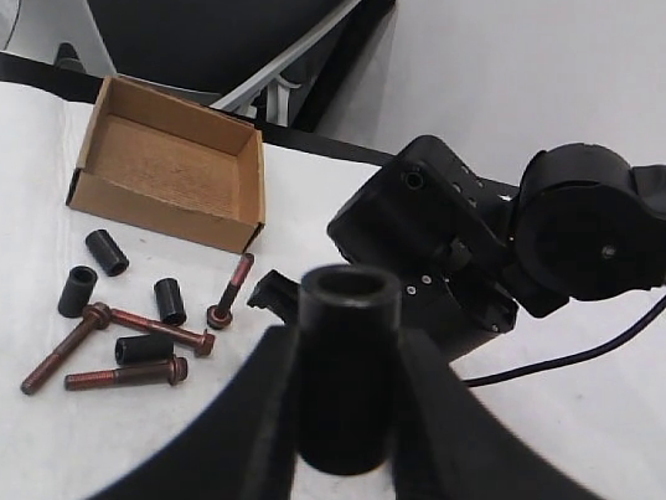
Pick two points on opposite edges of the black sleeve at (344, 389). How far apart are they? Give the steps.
Real span ~ 3.7 cm
Edge pixels: (339, 475), (352, 266)
Span in pixels = sqrt((352 - 339)**2 + (475 - 266)**2) = 209 px
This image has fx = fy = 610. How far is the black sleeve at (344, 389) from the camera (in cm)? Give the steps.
Distance from the camera = focal length * real span / span in pixels = 610 * 3.7 / 209 = 10.8 cm
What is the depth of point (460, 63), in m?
1.300
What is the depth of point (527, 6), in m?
1.137
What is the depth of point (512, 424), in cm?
53.7
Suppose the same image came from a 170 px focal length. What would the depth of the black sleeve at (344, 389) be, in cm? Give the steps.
Distance from the camera = focal length * real span / span in pixels = 170 * 3.7 / 209 = 3.0 cm
